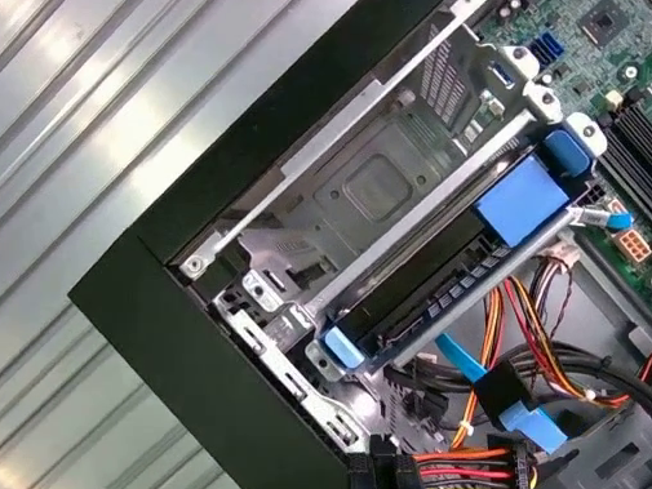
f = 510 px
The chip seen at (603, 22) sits 0.30 m from the camera.
